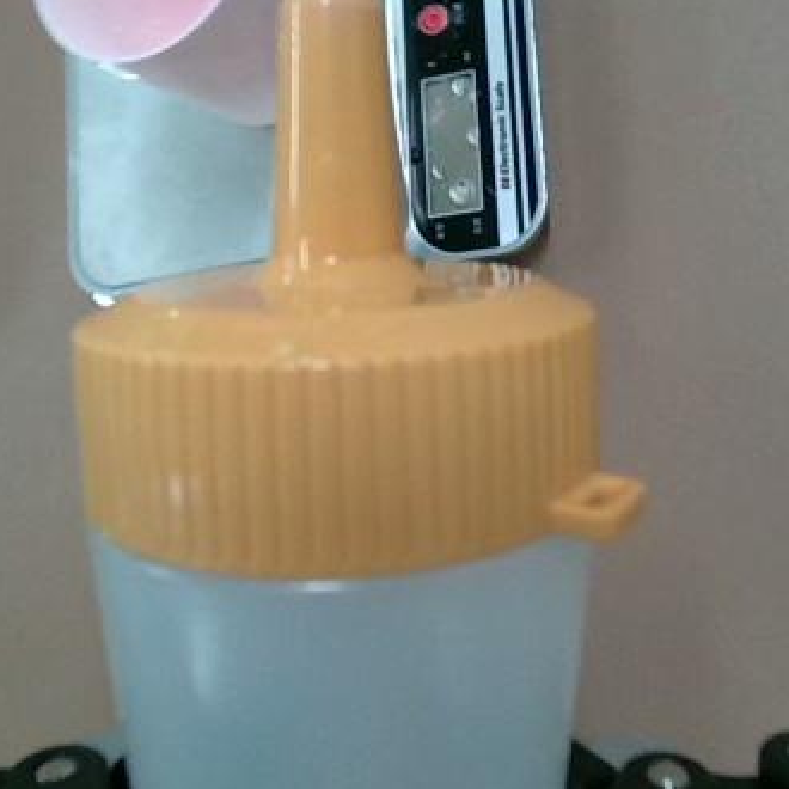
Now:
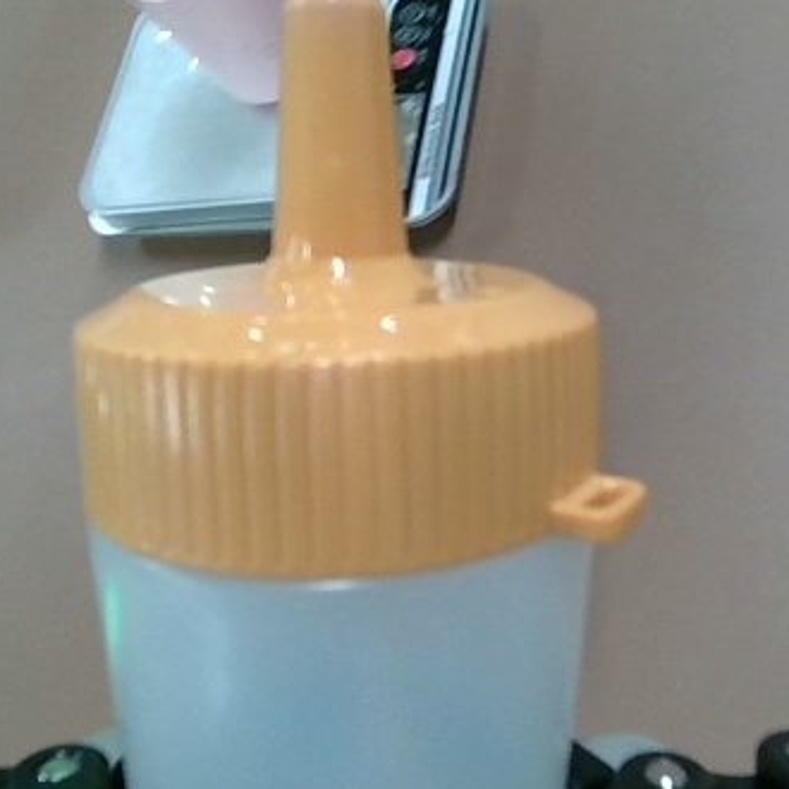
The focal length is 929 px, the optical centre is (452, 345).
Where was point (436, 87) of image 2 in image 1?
[490, 56]
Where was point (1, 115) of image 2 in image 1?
out of view
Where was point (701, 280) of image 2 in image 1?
out of view
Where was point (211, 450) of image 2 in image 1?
moved
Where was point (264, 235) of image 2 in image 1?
hidden
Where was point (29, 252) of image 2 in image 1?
[24, 328]
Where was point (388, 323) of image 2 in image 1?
moved
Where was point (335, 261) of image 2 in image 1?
moved
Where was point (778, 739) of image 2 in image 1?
on the gripper
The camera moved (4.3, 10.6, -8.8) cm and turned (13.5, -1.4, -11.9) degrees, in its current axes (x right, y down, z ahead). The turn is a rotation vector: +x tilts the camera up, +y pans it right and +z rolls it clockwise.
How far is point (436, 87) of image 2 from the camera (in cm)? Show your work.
Match in image 1: (490, 56)
Lens distortion: small
Corrected for the turn = (490, 56) rotated by (-13.5, 1.4, 11.9) degrees = (545, 297)
Shift in y = 297 − 87 = 210 px
Pixels from centre = 297 − 345 = -48 px
Depth = (focal length × move down − pixels from centre × move ahead) ÷ shift = (929 × 10.6 − (-48) × (-8.8)) ÷ 210 = (9847.4 − 422.4) ÷ 210 = 9425 ÷ 210 = 44.9 cm
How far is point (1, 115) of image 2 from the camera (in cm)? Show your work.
Match in image 1: out of view, so can't triangulate
Depth ≈ 57.6 cm
